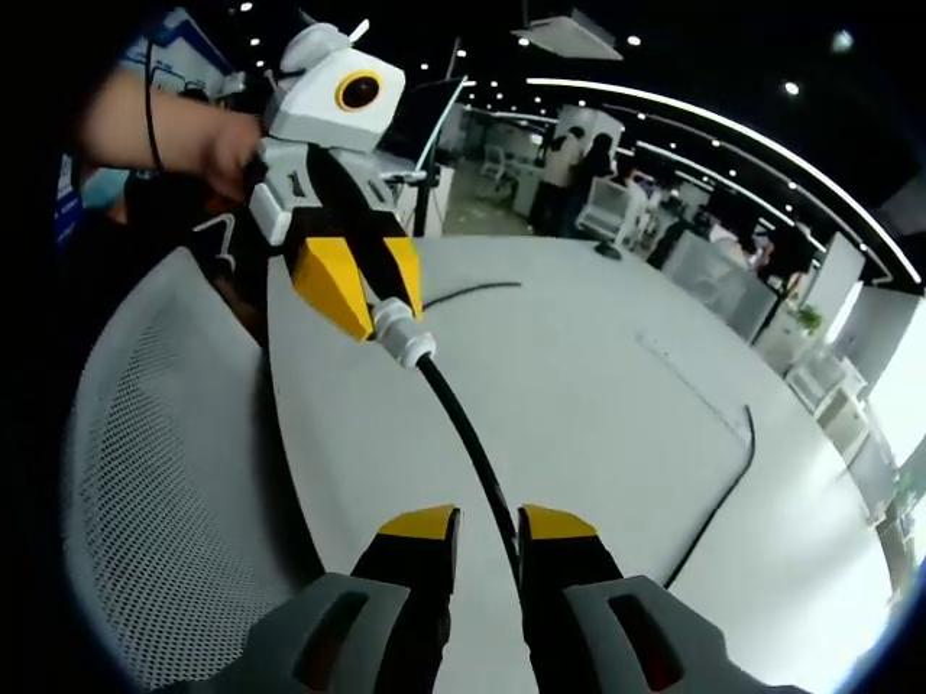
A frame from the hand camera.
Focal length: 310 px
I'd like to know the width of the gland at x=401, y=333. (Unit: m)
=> Looks like 0.017 m.
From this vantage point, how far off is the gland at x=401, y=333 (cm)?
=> It's 11.3 cm away.
